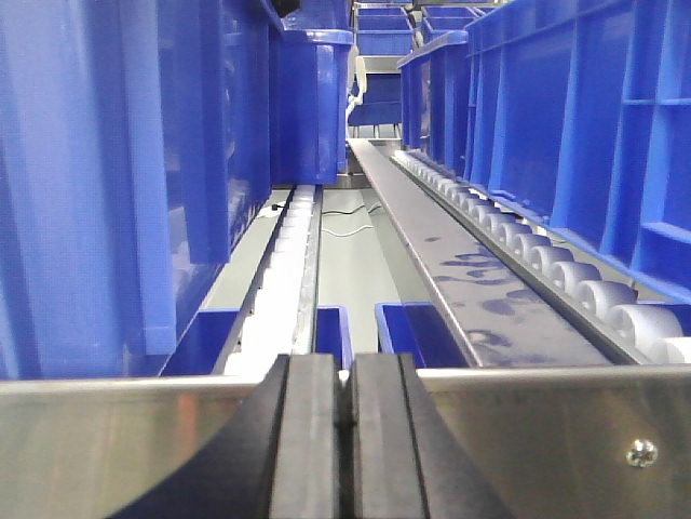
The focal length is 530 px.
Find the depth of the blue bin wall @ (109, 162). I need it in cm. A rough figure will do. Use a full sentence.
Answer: The blue bin wall @ (109, 162) lies at roughly 18 centimeters from the camera.
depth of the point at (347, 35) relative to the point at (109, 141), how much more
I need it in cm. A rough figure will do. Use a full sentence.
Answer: The additional distance from the camera to the point at (347, 35), beyond the point at (109, 141), is 42 centimeters.
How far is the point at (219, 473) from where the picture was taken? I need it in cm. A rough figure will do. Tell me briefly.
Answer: The point at (219, 473) is at a depth of 7 centimeters.
